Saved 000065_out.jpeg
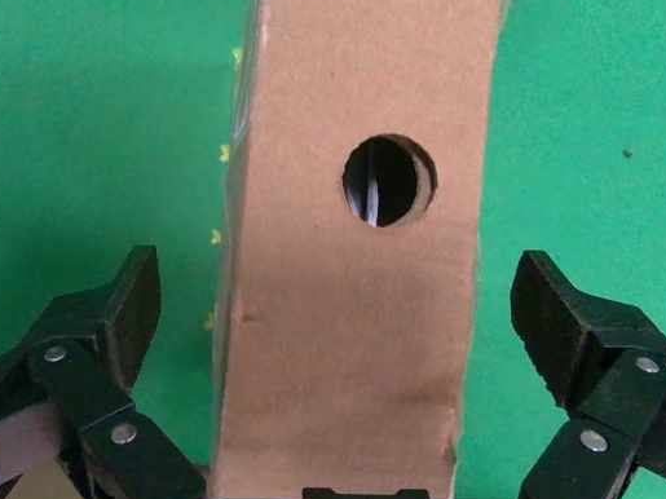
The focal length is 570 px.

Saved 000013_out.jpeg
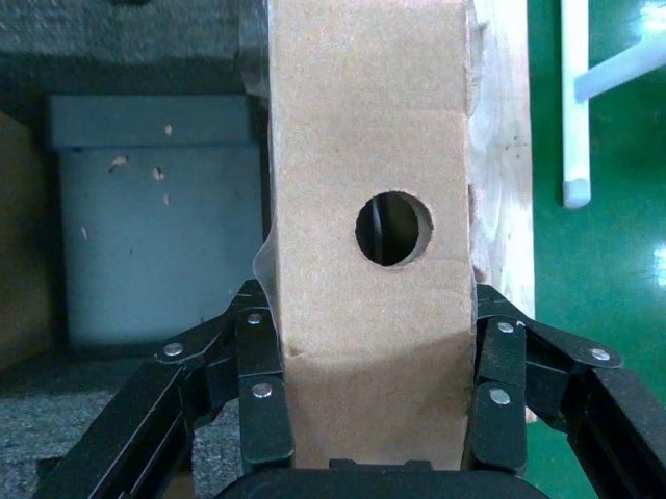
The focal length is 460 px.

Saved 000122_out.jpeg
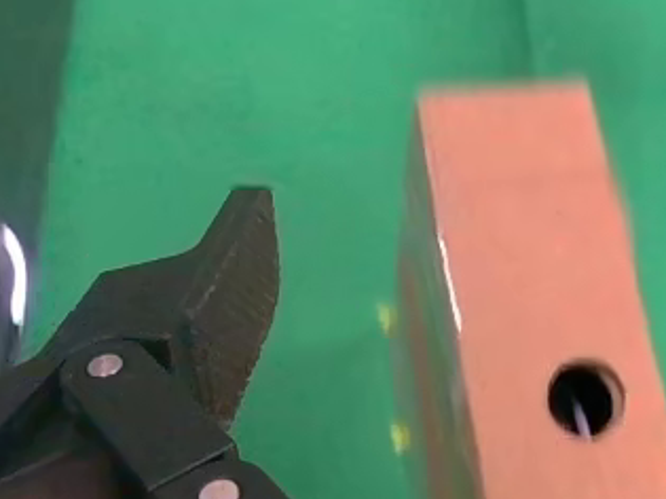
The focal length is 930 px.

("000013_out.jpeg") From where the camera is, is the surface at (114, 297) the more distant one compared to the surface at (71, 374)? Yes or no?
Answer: yes
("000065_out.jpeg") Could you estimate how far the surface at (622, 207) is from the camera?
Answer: 38.6 centimetres or so.
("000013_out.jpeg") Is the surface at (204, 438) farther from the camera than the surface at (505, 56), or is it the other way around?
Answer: I think the surface at (505, 56).
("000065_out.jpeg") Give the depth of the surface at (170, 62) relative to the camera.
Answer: That's 35.3 centimetres.
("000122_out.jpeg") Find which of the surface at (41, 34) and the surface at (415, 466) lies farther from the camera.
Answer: The surface at (41, 34) is more distant.
